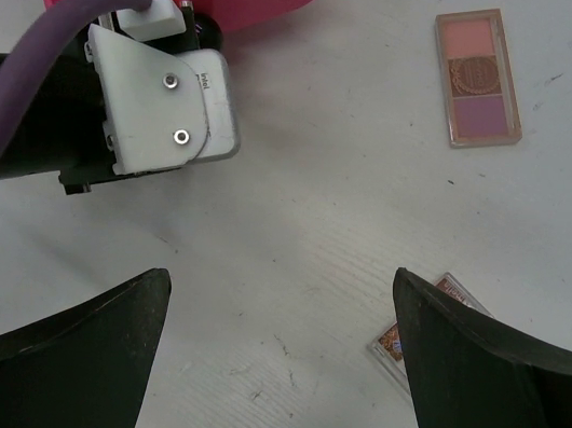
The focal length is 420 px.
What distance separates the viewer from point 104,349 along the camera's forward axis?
0.330ft

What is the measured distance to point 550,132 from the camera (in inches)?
11.45

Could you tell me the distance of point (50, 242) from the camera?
0.326m

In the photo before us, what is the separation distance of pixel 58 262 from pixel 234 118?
23.0cm

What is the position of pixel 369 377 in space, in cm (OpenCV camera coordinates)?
(5.4, 10.5, 26.5)

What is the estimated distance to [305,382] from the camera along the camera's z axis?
270mm

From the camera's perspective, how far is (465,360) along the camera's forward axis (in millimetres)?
87

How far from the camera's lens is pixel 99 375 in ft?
0.322

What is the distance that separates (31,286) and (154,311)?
237mm

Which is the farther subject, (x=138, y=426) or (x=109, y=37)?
(x=138, y=426)

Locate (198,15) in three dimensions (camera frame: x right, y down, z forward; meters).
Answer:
(-0.054, -0.123, 0.268)

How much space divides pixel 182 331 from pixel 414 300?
0.683 feet

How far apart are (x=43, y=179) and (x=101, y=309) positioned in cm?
28.6

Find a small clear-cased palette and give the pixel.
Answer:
(394, 342)

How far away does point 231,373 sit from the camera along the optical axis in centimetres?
27.9

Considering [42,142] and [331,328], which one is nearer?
[42,142]

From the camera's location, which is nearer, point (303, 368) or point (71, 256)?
point (303, 368)

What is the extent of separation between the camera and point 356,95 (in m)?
0.321

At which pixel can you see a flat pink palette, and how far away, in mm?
(478,77), 303 mm
